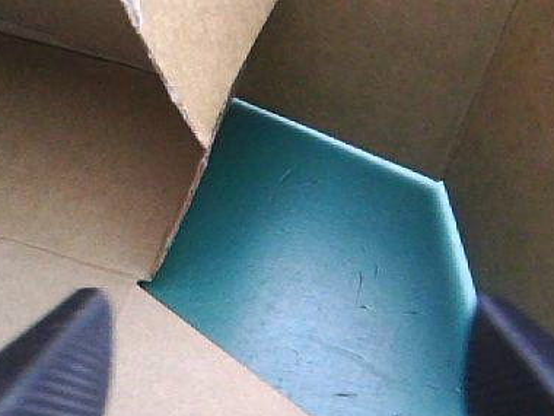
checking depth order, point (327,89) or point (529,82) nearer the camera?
Point (529,82) is closest.
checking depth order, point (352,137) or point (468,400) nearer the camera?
Point (468,400) is closest.
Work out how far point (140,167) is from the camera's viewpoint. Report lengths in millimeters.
It's 310 millimeters away.
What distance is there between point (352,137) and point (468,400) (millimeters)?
I'd say 211 millimeters.
